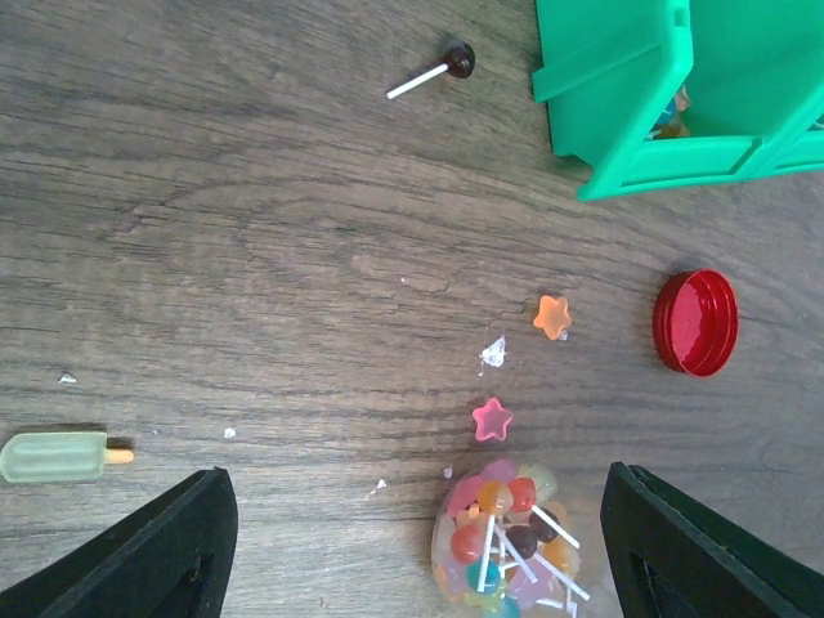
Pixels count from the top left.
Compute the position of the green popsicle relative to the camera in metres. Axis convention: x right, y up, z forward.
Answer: (-0.113, -0.046, 0.162)
